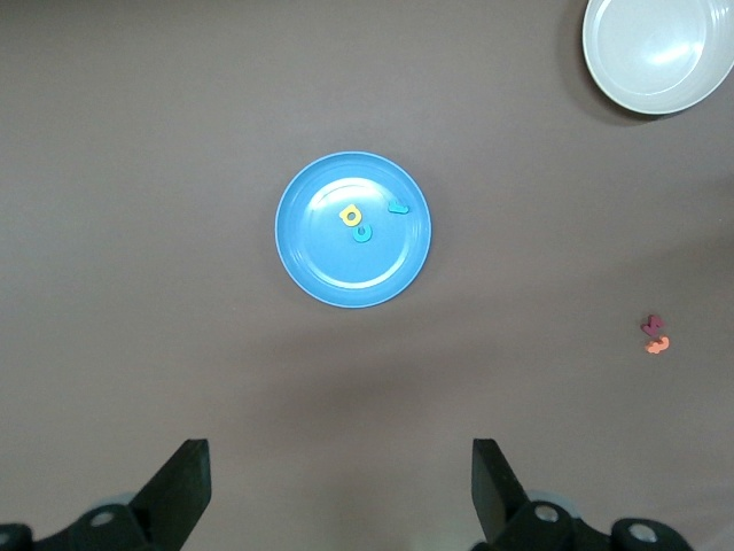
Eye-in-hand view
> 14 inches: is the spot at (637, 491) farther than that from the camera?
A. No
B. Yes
B.
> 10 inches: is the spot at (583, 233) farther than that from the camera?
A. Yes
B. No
A.
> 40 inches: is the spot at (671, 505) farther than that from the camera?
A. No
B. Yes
A.
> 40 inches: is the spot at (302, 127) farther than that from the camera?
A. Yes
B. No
B.
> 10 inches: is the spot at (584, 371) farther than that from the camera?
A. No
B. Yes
B.
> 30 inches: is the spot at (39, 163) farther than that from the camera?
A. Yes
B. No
B.
